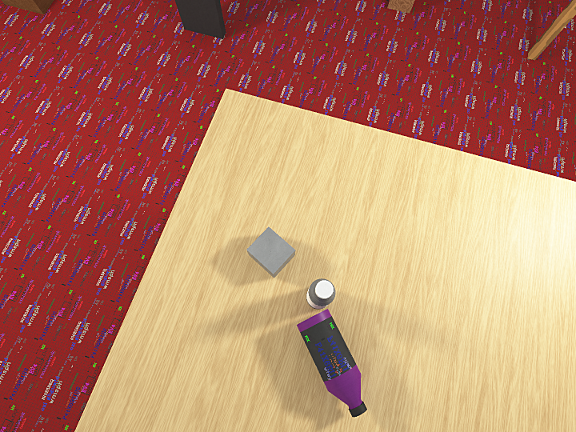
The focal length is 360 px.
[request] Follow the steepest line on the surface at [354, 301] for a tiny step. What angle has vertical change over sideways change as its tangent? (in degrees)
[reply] 0
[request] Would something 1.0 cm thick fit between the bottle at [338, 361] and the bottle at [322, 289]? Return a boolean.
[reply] false
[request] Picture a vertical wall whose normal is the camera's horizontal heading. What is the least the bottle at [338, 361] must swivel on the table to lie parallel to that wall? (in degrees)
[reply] 64
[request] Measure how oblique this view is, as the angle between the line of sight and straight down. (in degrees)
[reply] 19
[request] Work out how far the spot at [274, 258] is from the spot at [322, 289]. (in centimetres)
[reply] 13.4
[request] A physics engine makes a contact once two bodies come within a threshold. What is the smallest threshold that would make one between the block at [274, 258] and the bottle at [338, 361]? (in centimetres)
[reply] 10.4
